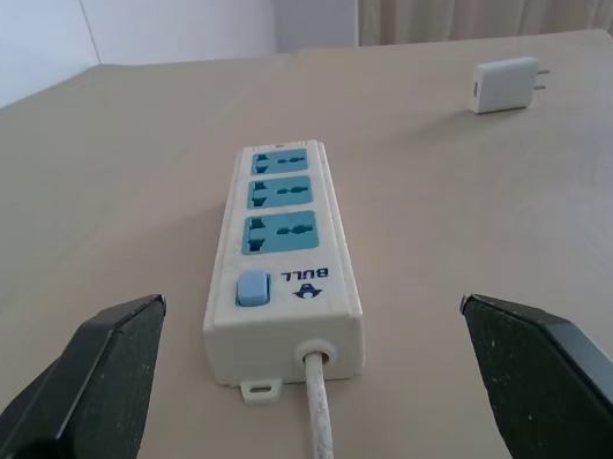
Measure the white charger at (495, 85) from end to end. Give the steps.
Real size ≈ 4.9 cm
Opposite edges: (473, 88), (536, 80)
Apparent size = √((536 − 473)² + (88 − 80)²) = 64 px
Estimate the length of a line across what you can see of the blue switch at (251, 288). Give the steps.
Real size ≈ 1.2 cm
Opposite edges: (237, 288), (269, 288)
Apparent size = 269 − 237 = 32 px
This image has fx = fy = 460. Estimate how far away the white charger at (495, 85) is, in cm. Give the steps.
Distance = focal length × real size ÷ apparent size = 460 × 4.9 ÷ 64 = 35.2 cm
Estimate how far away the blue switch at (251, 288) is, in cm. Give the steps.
Distance = focal length × real size ÷ apparent size = 460 × 1.2 ÷ 32 = 17.2 cm
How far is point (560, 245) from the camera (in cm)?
22.1
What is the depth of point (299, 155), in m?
0.267
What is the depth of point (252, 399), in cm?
16.9
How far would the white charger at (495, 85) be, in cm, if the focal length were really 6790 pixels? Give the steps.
Distance = focal length × real size ÷ apparent size = 6790 × 4.9 ÷ 64 = 519.9 cm
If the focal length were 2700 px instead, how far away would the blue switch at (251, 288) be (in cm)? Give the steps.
Distance = focal length × real size ÷ apparent size = 2700 × 1.2 ÷ 32 = 101.2 cm
